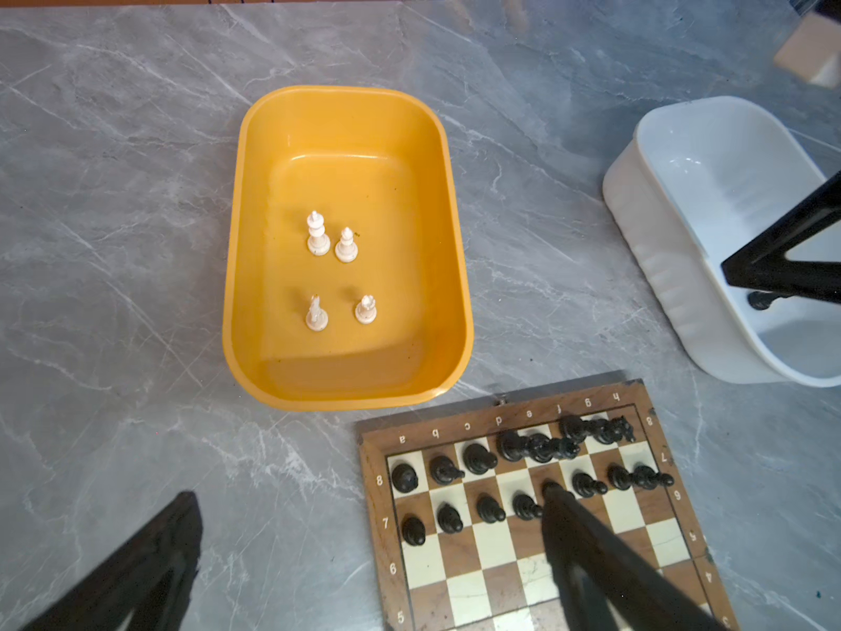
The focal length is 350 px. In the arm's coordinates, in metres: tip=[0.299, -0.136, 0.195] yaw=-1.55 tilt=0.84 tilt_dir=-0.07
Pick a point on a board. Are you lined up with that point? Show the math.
Board: pixel (472, 581)
Spot straight below the gripper: (345, 477)
Gap right in the picture ≈ 0.086 m
Gap up in the picture ≈ -0.060 m
Picture right, in the arm's axes = (cos(yaw), sin(yaw)) = (cos(-1.55), sin(-1.55)) = (0.021, -1.000)
Picture up, in the arm's axes = (-sin(yaw), cos(yaw)) = (1.000, 0.021)
Move = gap right · picture right + gap up · picture up = 0.086 · (0.021, -1.000) + (-0.060) · (1.000, 0.021) = (-0.058, -0.087) m
Goal = tip + move = (0.299, -0.136) + (-0.058, -0.087) = (0.241, -0.223) m
Length of the move = √((-0.058)² + (-0.087)²) = 0.105 m
Lined up (within 0.02 m)? 0.105 ≥ 0.02, so no
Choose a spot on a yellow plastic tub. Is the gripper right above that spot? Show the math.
Yellow plastic tub: pixel (342, 152)
Spot straight below the gripper: (345, 477)
Gap right in the picture ≈ -0.010 m
Gap up in the picture ≈ 0.271 m
Picture right, in the arm's axes = (cos(yaw), sin(yaw)) = (cos(-1.55), sin(-1.55)) = (0.021, -1.000)
Picture up, in the arm's axes = (-sin(yaw), cos(yaw)) = (1.000, 0.021)
Move = gap right · picture right + gap up · picture up = -0.010 · (0.021, -1.000) + 0.271 · (1.000, 0.021) = (0.271, 0.016) m
Goal = tip + move = (0.299, -0.136) + (0.271, 0.016) = (0.570, -0.120) m
Length of the move = √(0.271² + 0.016²) = 0.271 m
Lined up (within 0.02 m)? 0.271 ≥ 0.02, so no
